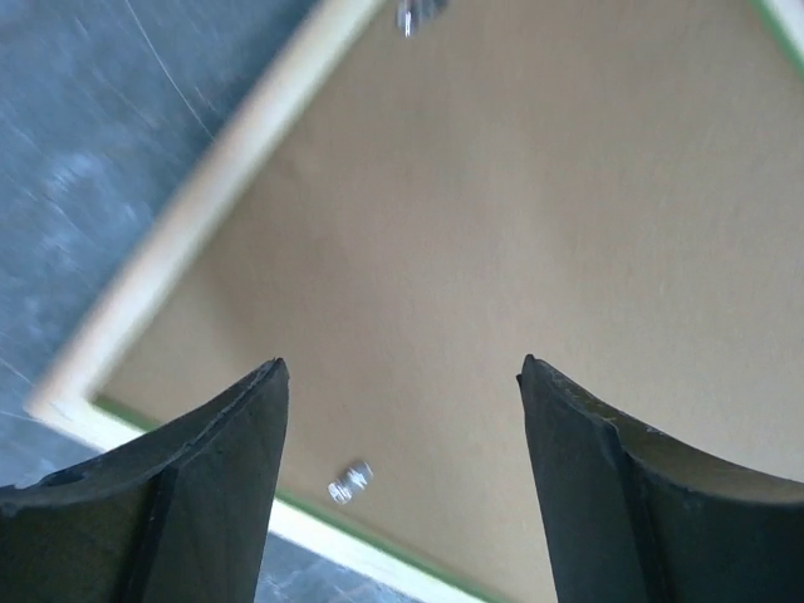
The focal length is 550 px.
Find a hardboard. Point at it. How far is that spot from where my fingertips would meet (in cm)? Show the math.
Where the fingertips would meet: pixel (405, 371), depth: about 14.9 cm
Hardboard: pixel (558, 185), depth: about 24.9 cm
Forward = object depth - fingertip depth = 24.9 - 14.9 = 10.0 cm
Right of the fingertips: about 6.8 cm
Down from the fingertips: about -7.3 cm
Total distance = sqrt(forward^2 + right^2 + down^2) = sqrt(10.0^2 + 6.8^2 + (-7.3)^2) = 14.1 cm
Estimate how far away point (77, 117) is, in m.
0.198
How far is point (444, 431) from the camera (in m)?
0.278
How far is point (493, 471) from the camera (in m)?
0.294
